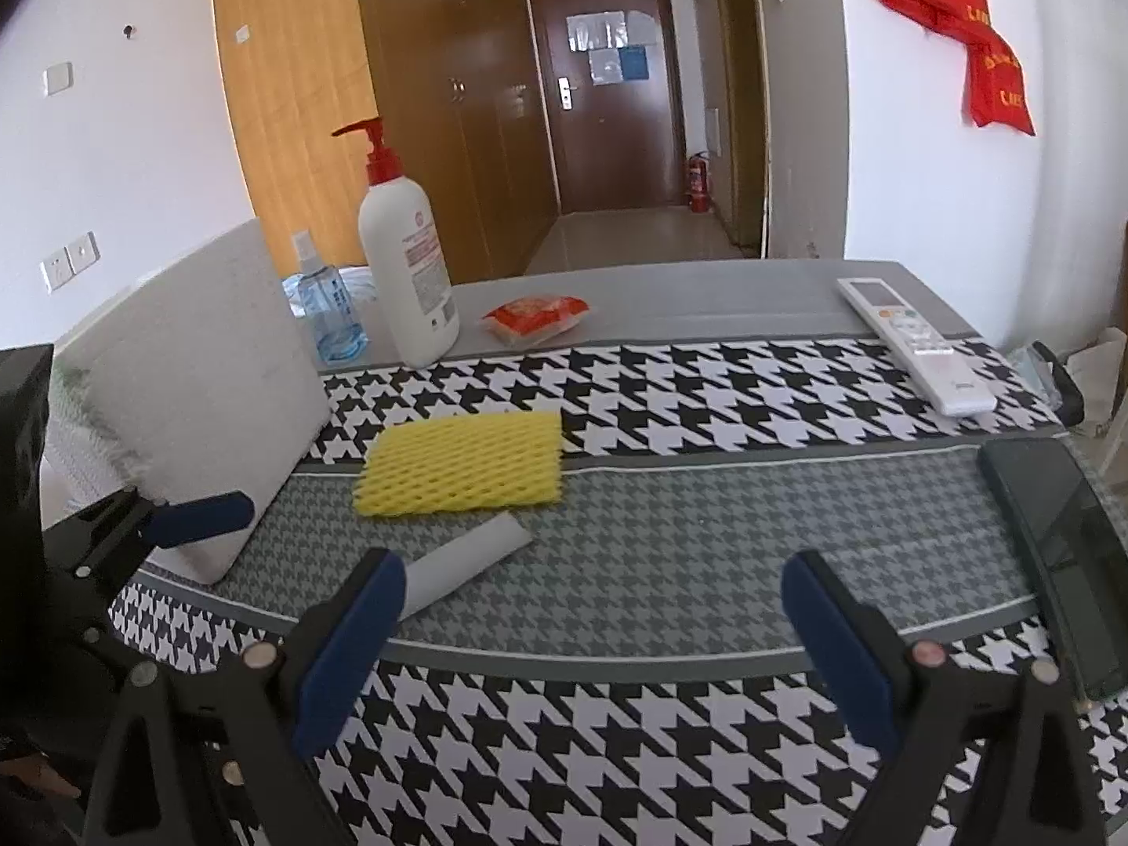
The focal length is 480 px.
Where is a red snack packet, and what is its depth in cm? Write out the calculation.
Pixel: (528, 321)
Edges: (494, 334), (582, 299)
Span in the image = √((582 - 494)² + (334 - 299)²) = 95 px
Physical span ≈ 7.4 cm
Depth = focal length × physical span / span in the image = 480 × 7.4 / 95 = 37.4 cm
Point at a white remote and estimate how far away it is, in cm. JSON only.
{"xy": [959, 395], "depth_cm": 22.8}
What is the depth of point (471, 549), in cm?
20.5
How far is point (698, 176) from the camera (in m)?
3.152
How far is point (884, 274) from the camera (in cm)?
41.4
